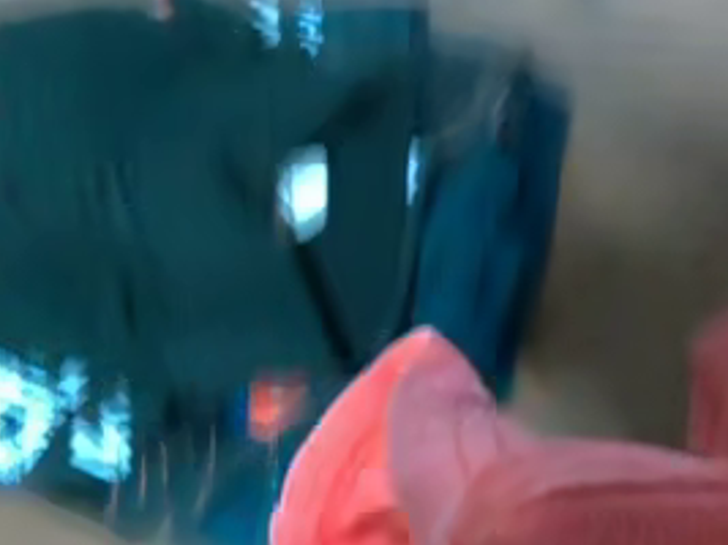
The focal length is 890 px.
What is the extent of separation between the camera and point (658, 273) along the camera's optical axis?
0.444m

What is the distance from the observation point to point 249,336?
377 millimetres

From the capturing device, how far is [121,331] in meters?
0.390

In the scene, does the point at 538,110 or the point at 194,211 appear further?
the point at 538,110

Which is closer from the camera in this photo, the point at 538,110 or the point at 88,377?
the point at 88,377

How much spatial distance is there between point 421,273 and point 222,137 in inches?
4.17

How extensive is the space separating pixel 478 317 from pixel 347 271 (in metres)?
0.063

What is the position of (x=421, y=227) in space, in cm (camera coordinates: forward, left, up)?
(40.7, -2.7, 2.0)

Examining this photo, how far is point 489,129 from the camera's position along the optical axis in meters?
0.415

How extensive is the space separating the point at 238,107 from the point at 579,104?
0.648ft

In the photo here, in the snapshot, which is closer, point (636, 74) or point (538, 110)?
point (538, 110)

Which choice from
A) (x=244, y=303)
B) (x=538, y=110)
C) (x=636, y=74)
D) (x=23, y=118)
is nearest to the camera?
(x=244, y=303)

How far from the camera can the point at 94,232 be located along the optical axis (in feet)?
1.327

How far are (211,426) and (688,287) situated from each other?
9.53 inches

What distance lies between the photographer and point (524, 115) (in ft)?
1.451

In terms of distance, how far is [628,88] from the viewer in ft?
1.617

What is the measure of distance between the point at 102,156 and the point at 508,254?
18.4cm

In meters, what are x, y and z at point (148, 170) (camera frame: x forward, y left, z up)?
(0.405, 0.091, 0.044)

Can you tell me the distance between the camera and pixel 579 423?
42.5 cm

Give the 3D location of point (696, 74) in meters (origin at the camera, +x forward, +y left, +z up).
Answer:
(0.484, -0.189, 0.113)

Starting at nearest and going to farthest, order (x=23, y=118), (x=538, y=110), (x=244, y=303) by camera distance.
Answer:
(x=244, y=303), (x=23, y=118), (x=538, y=110)

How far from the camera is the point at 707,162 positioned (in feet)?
1.513

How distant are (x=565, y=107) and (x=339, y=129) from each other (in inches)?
5.75
